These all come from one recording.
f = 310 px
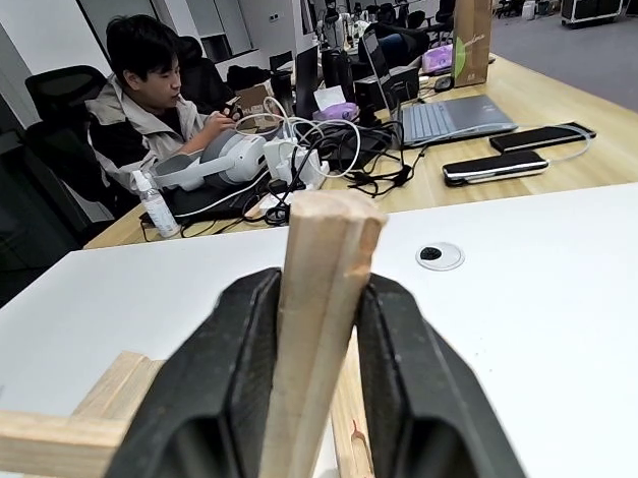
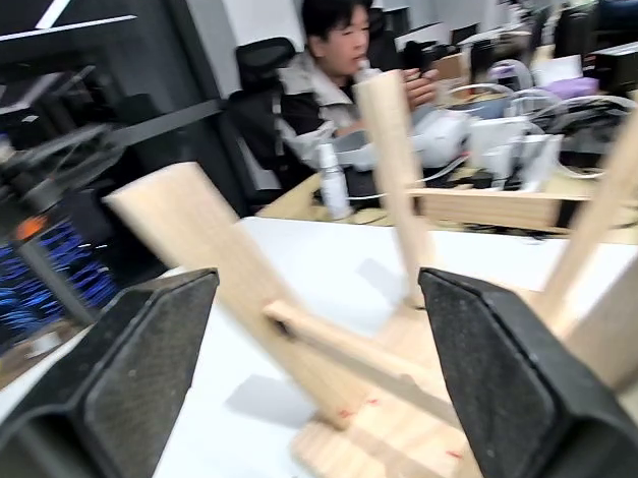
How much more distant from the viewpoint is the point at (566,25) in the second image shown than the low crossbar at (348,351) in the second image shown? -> 65.1 centimetres.
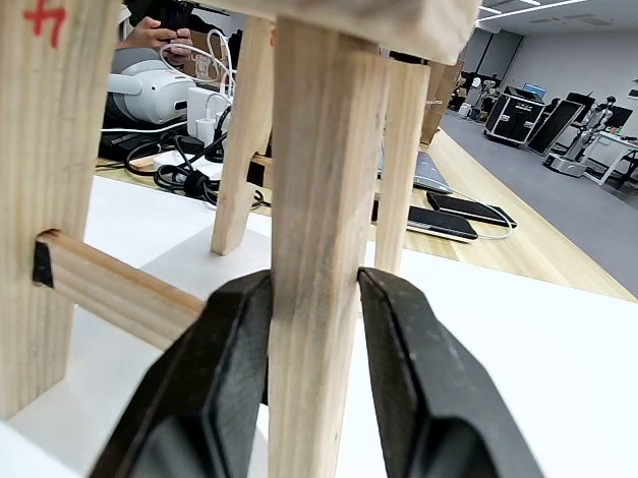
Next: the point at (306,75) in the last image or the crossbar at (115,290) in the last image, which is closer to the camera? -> The point at (306,75) in the last image.
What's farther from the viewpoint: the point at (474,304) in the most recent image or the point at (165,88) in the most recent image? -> The point at (165,88) in the most recent image.
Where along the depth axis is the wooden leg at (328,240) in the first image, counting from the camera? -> 7.7 centimetres.
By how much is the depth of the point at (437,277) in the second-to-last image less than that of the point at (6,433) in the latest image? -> 6.3 centimetres.
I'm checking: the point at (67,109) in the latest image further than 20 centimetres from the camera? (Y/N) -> N.
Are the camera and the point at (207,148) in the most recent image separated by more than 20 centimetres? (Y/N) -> Y.
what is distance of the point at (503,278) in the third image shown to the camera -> 42.7 centimetres.
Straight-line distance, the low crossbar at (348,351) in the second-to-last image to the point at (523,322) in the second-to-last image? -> 12.9 centimetres.
